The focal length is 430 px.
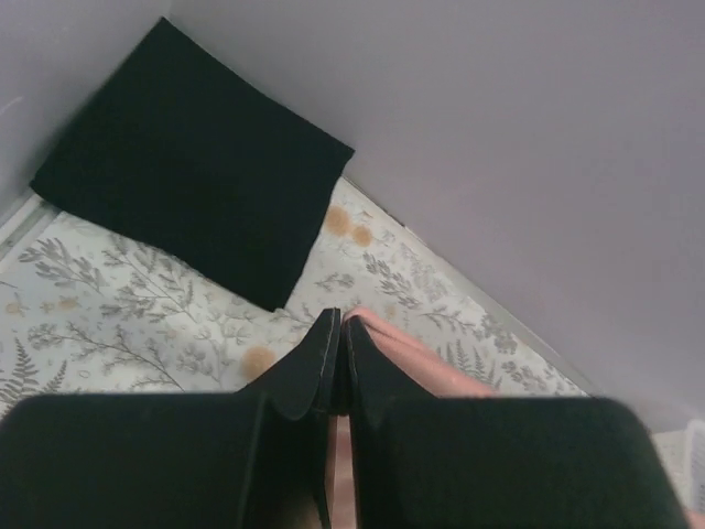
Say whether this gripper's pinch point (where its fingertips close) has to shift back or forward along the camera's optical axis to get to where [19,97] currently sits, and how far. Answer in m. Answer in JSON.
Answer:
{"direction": "forward", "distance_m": 0.172}

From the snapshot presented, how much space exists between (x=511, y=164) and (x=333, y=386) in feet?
1.41

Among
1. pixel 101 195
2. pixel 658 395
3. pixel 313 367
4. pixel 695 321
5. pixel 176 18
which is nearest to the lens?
pixel 313 367

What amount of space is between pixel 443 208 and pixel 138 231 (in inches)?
14.19

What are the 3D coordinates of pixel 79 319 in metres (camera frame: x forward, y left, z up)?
(0.398, 0.245, -0.047)

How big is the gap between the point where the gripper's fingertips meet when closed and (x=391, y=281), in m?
0.43

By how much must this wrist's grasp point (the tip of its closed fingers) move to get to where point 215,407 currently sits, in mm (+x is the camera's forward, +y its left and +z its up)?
(-117, 8, 7)

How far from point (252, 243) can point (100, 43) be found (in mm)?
228

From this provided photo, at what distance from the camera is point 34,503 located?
2.9cm

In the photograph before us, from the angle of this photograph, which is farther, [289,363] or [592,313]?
[592,313]

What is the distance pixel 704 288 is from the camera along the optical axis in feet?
1.55

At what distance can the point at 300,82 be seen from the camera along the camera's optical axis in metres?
0.49

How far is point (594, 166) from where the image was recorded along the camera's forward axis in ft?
1.35

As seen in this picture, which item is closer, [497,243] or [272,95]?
[272,95]

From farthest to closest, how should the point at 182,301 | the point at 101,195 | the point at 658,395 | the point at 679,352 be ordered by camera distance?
the point at 658,395 → the point at 679,352 → the point at 182,301 → the point at 101,195

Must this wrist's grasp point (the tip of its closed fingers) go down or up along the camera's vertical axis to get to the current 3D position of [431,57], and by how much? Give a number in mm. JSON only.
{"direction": "up", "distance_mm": 211}

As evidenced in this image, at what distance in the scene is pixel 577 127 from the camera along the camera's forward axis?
15.16 inches

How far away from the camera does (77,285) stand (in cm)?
40.3

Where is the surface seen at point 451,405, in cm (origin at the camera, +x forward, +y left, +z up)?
(3.3, -0.8, -1.0)

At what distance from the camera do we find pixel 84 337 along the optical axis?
0.40m

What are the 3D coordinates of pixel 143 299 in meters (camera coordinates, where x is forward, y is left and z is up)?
(0.427, 0.199, -0.030)

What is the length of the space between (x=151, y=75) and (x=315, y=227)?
0.784ft

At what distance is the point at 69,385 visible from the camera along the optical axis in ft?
1.26

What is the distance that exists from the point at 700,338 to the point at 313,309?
491 millimetres

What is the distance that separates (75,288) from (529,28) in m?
0.45

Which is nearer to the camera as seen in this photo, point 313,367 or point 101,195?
point 313,367

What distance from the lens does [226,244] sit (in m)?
0.46
